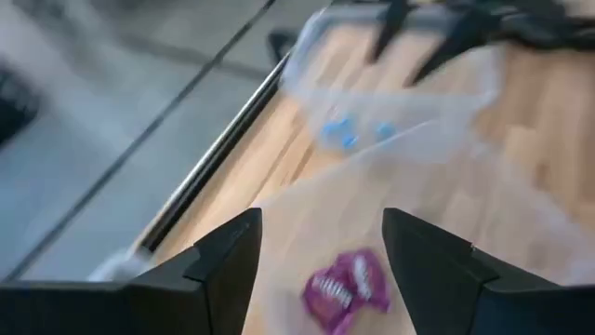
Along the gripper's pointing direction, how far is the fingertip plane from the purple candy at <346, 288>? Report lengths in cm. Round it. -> 20 cm.
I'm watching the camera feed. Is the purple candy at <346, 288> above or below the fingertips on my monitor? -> Below.
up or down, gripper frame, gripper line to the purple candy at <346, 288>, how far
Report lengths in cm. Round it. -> Down: 21 cm.
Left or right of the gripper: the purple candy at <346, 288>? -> Right.
